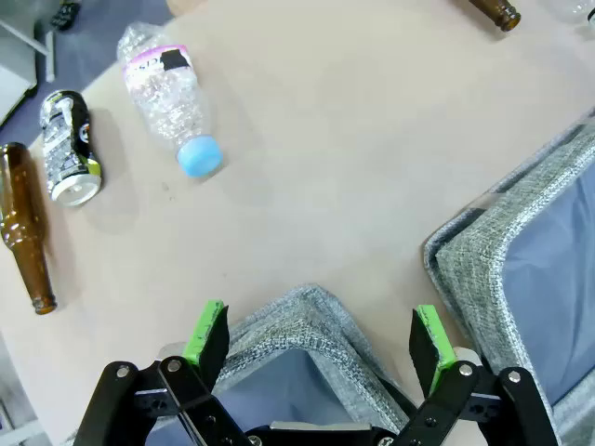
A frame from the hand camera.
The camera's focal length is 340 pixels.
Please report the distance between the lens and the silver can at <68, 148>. The camera is 24.9 cm from the silver can at <68, 148>.
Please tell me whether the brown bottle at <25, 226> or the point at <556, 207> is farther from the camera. The brown bottle at <25, 226> is the more distant one.
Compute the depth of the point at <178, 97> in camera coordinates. That's 24.2 cm.
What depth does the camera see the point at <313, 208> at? Around 25.4 cm.
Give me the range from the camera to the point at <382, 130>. Maybe 25.2 cm.
